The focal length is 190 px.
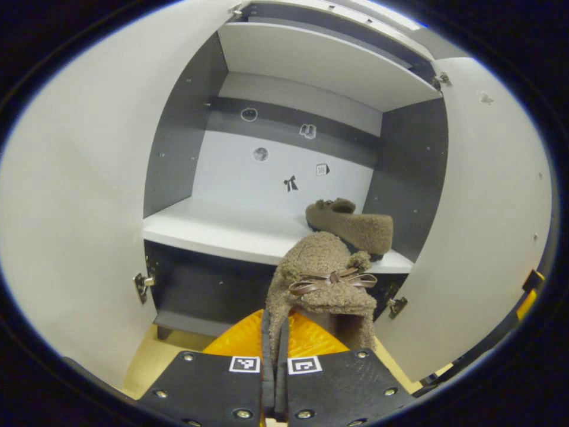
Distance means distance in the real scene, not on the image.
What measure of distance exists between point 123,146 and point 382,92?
1.908 ft

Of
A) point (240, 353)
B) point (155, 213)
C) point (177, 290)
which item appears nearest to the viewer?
point (240, 353)

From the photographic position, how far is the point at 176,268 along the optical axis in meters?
0.402

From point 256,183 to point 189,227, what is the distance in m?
0.264

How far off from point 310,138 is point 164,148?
376 millimetres

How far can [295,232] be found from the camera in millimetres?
390

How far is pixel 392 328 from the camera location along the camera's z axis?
0.917 feet

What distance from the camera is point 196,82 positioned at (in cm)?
25.9

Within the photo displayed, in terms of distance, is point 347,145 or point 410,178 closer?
point 410,178

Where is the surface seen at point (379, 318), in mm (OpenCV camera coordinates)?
(222, 265, 328)

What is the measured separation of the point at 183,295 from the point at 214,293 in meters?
0.078

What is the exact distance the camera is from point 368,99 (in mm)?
435

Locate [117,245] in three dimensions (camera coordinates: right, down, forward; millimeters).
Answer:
(-194, 41, 154)

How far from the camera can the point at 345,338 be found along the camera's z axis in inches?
4.82

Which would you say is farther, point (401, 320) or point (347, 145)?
point (347, 145)

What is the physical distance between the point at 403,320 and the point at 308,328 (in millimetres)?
319

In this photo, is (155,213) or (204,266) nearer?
(155,213)

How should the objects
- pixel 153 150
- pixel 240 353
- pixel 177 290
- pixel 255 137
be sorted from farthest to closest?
pixel 255 137, pixel 177 290, pixel 153 150, pixel 240 353

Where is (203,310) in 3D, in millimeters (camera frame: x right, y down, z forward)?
(-176, 245, 340)

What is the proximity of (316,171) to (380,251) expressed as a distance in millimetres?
330

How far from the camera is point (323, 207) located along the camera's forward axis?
37.7 cm

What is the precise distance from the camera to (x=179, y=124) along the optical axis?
28.0 cm

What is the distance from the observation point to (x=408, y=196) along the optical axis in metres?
0.375
